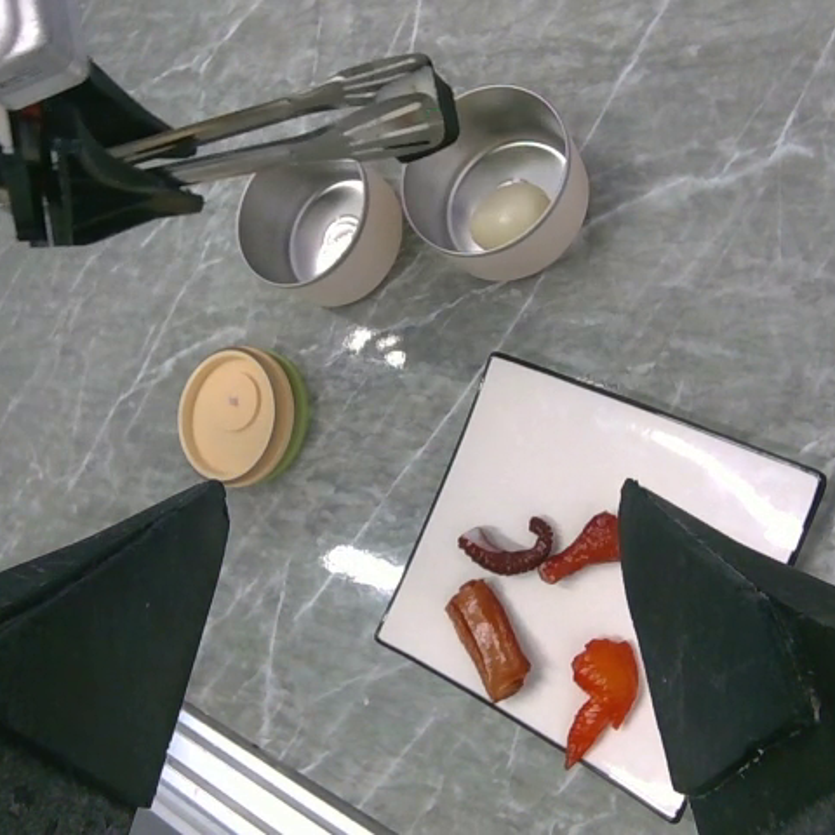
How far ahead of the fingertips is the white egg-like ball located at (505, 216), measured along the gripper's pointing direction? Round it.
31 centimeters

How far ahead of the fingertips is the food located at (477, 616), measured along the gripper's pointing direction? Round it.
10 centimeters

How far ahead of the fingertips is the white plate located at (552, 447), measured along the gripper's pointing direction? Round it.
19 centimeters

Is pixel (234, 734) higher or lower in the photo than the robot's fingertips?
Lower

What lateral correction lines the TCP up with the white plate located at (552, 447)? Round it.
8 centimeters right

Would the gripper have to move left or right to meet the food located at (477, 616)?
Right

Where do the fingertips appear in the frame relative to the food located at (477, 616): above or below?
Above

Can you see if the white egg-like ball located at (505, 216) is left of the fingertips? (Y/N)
N

